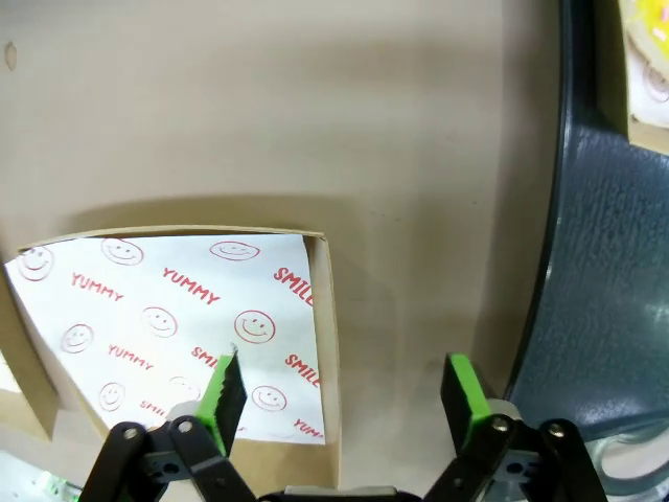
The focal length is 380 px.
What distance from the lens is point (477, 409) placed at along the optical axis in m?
0.10

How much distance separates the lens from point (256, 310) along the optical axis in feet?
0.52

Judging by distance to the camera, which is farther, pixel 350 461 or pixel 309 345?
pixel 350 461

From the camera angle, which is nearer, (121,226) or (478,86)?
(478,86)

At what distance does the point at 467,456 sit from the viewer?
79mm

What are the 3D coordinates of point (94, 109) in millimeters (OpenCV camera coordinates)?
(-99, -62, 125)

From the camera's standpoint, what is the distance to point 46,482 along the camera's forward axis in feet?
1.37

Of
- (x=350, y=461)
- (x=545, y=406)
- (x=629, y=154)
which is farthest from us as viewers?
(x=350, y=461)

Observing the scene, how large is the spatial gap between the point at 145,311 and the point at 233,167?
0.07 metres

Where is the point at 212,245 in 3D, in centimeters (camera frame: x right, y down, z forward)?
(-4.4, -0.5, 13.0)

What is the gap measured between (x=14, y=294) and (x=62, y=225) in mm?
75

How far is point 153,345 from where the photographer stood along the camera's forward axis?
16.4 centimetres

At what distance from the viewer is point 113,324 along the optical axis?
0.502 ft

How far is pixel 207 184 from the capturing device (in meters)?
0.14

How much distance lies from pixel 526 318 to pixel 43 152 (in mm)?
233

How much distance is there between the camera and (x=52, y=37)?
0.361 feet

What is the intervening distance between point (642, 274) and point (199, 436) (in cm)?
18.7

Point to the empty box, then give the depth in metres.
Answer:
(319, 314), 0.157 metres
